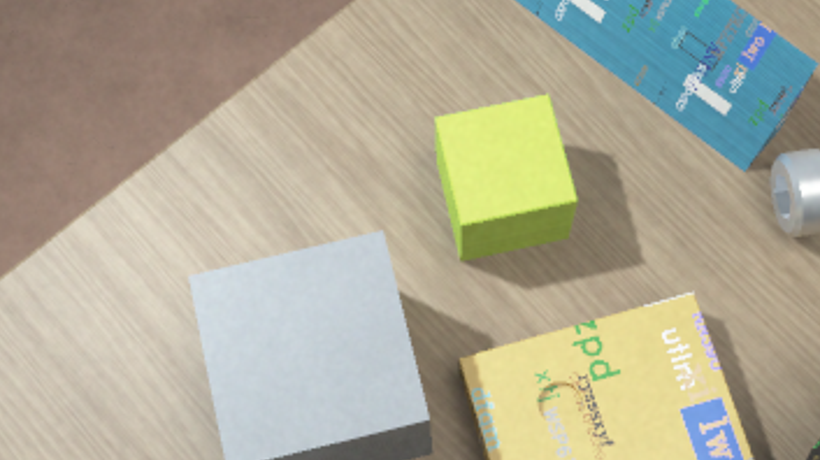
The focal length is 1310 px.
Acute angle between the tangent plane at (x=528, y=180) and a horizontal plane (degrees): 0°
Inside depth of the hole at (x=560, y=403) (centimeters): 0.3 centimeters
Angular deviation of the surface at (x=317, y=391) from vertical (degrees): 90°
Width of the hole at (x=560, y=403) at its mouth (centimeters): 1.6 centimeters
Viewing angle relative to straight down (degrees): 19°
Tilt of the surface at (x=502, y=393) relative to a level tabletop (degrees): 0°
